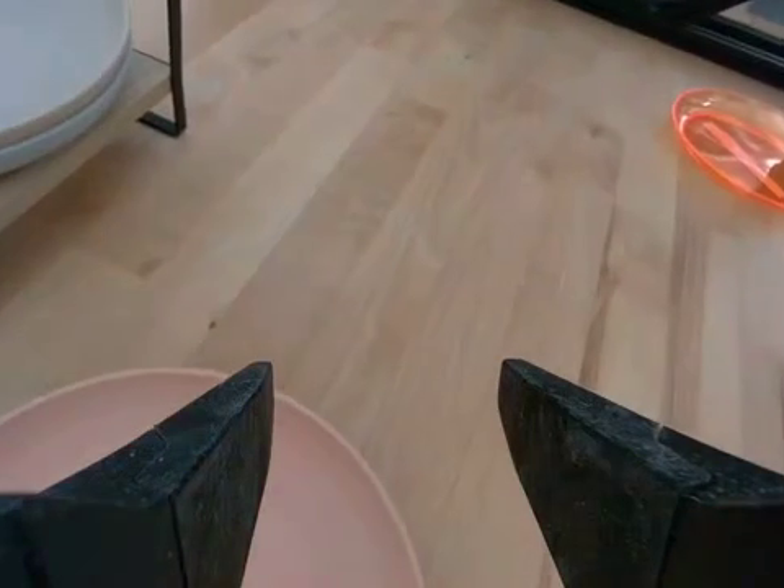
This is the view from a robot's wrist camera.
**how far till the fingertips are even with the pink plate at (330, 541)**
roughly 7.5cm

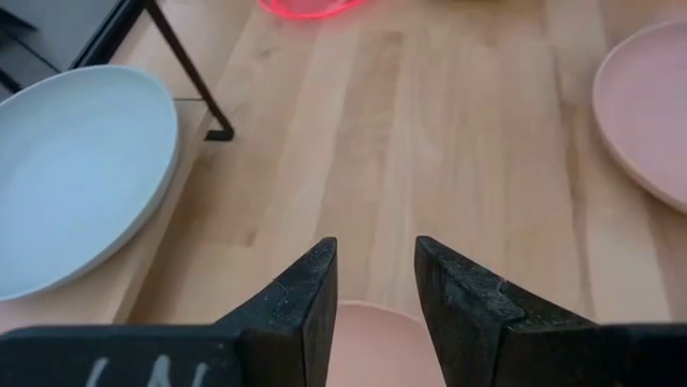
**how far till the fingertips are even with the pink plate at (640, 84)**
roughly 19.8cm

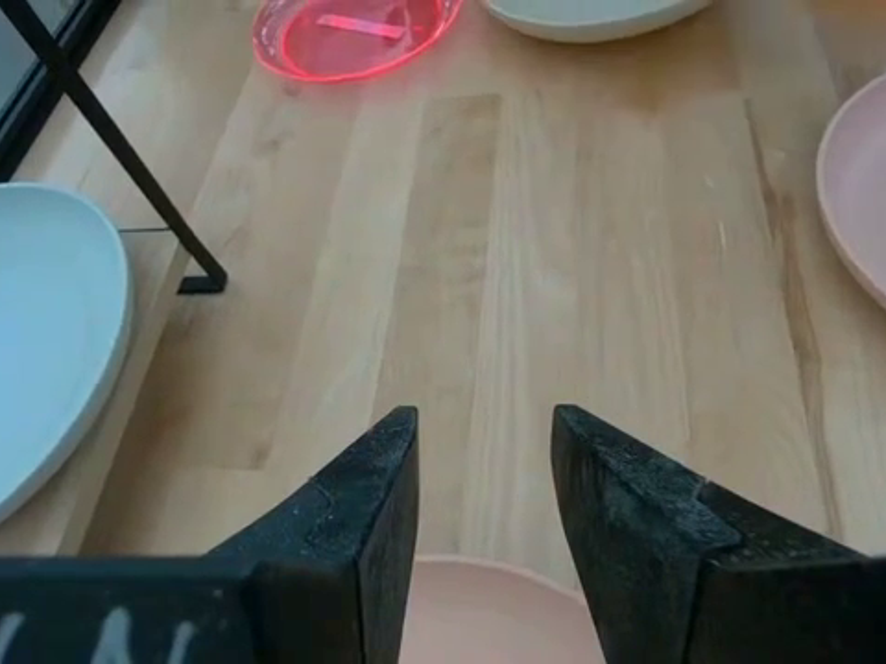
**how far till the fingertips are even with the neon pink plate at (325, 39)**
roughly 38.0cm

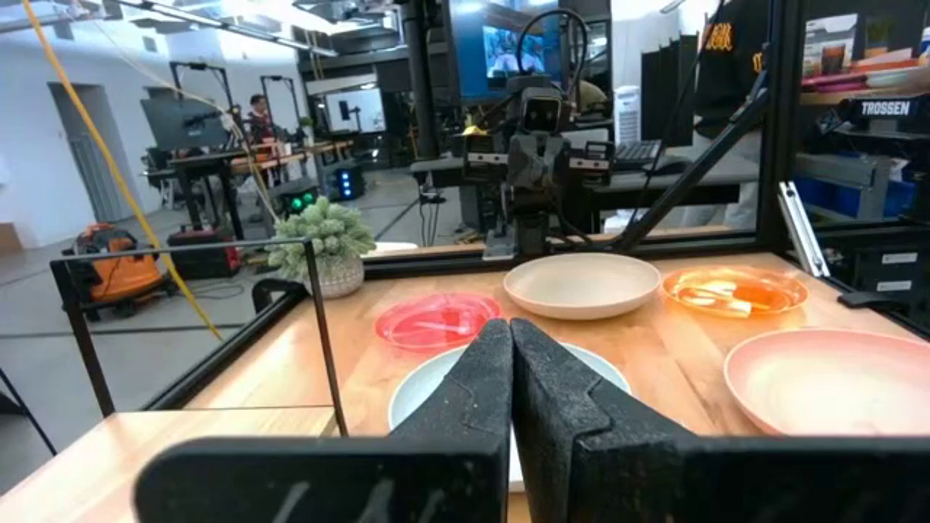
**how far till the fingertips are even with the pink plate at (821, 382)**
roughly 23.1cm

